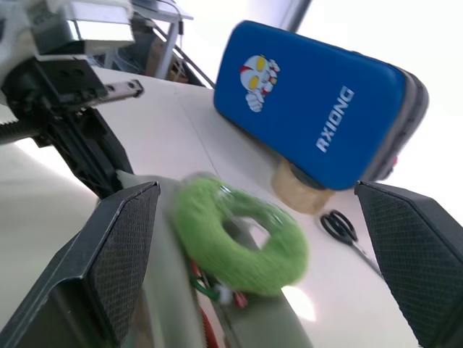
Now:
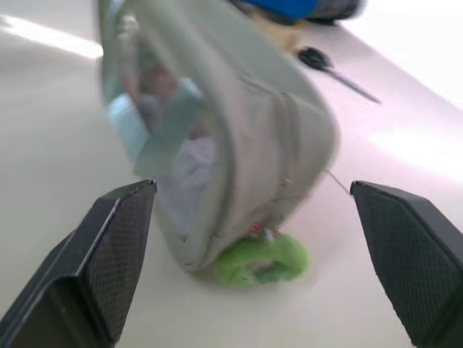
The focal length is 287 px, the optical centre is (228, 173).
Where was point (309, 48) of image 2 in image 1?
[332, 212]
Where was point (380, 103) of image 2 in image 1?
hidden
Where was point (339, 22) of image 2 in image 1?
hidden
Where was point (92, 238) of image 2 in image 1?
on the gripper
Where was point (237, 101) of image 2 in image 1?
out of view
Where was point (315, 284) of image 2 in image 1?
out of view
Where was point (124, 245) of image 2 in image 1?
on the gripper
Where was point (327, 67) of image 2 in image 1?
[353, 242]
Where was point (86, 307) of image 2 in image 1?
on the gripper
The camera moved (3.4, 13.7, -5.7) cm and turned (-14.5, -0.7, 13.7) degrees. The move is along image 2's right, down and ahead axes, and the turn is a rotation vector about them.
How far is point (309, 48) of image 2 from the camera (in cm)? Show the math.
Match in image 1: (332, 212)
Lens distortion: small
With the camera's turn undone = (332, 212) rotated by (14.5, 0.7, -13.7) degrees = (335, 113)
Parallax in y = 113 - 48 = 65 px
Pixels from centre = 113 - 173 = -60 px
Depth = (focal length * move down - pixels from centre * move ahead) / parallax = (287 * 13.7 - (-60) * (-5.7)) / 65 = (3931.9 - 342) / 65 = 3589.9 / 65 = 55.2 cm
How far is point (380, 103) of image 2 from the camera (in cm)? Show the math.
Match in image 1: hidden, so can't triangulate
Estimated depth ~ 48.5 cm
